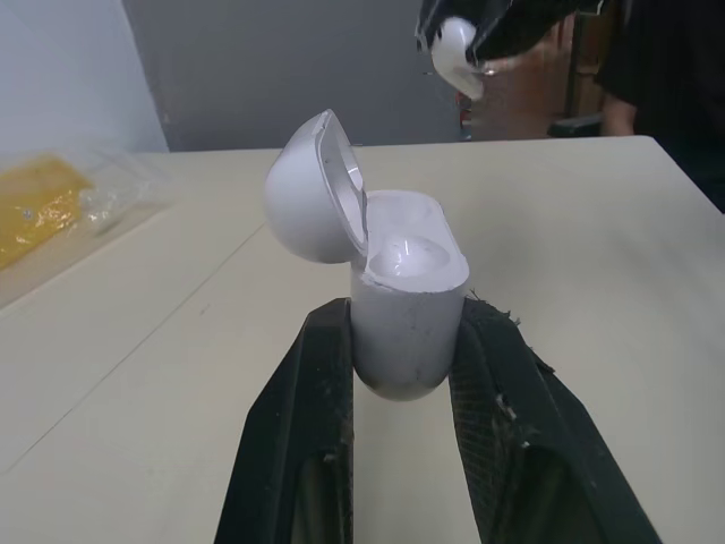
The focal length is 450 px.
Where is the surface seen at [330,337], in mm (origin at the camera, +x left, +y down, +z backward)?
(6, 11, -75)

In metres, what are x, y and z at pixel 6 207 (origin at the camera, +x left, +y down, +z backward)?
(0.328, -0.060, -0.403)

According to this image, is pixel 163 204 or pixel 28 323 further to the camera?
pixel 163 204

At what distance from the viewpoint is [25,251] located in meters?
0.41

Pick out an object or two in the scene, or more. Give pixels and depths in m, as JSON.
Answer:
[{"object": "case", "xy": [404, 295], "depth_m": 0.073}]

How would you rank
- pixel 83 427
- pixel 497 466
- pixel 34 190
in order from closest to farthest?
1. pixel 497 466
2. pixel 83 427
3. pixel 34 190

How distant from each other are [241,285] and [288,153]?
0.28 meters

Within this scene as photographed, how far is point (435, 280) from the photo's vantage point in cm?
7.5

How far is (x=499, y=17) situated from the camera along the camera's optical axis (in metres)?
0.13

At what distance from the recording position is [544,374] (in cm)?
6.8

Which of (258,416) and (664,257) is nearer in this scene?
(258,416)

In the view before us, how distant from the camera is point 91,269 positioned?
1.318ft

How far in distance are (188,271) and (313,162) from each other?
1.111ft

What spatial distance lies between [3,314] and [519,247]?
1.323ft

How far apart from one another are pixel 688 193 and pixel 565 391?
17.37 inches

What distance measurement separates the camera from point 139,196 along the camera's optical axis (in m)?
0.52

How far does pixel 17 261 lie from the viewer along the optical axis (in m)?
0.40

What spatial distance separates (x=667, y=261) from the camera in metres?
0.32
